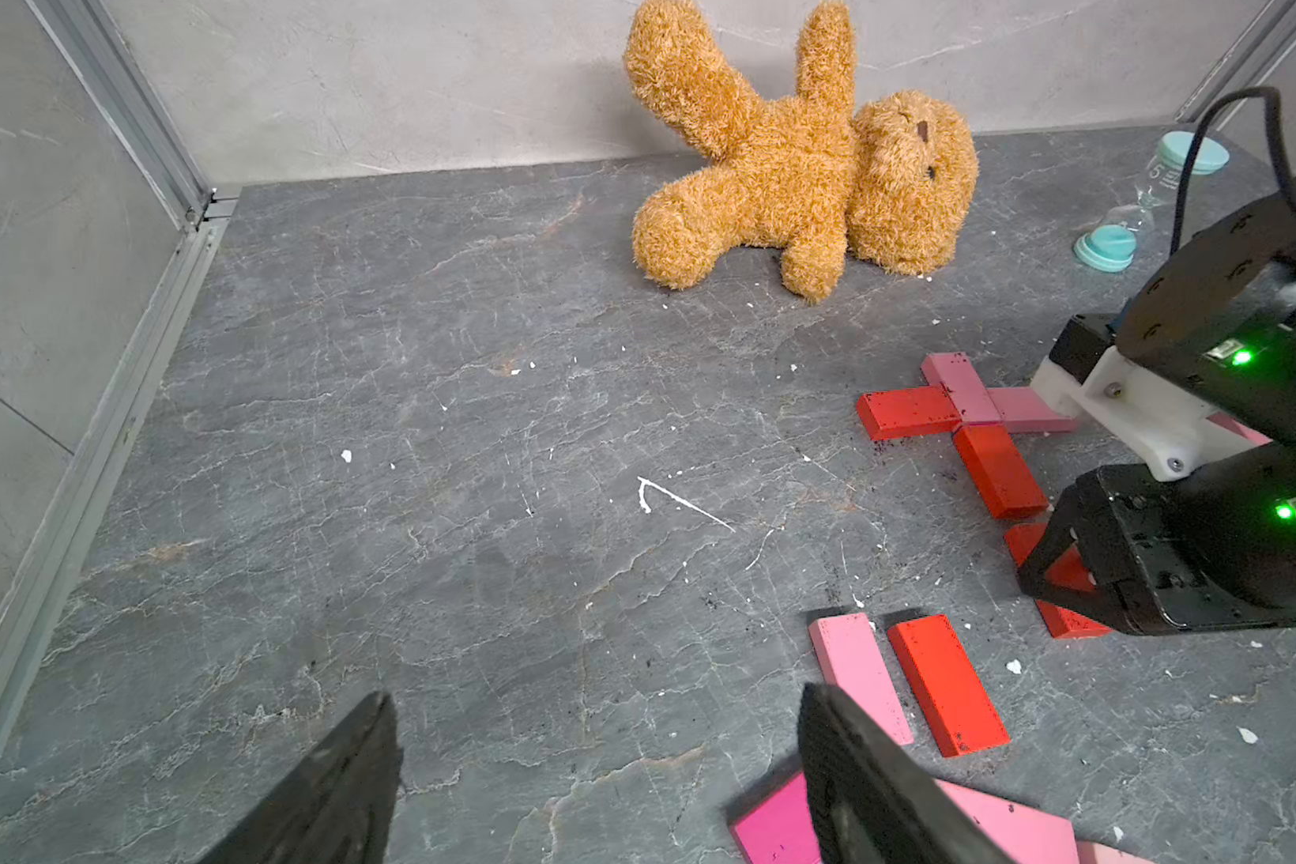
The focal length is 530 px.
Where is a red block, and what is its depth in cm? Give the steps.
Position in the image: (958, 708)
Edge pixels: (918, 700), (975, 672)
Apparent size = √((975 − 918)² + (700 − 672)²) = 64 px
Real size ≈ 3.3 cm
Depth = focal length × real size / apparent size = 530 × 3.3 / 64 = 27.3 cm
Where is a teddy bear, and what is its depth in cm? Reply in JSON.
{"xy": [816, 181], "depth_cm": 43.1}
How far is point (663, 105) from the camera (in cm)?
42.8
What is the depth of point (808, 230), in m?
0.440
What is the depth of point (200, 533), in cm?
33.0
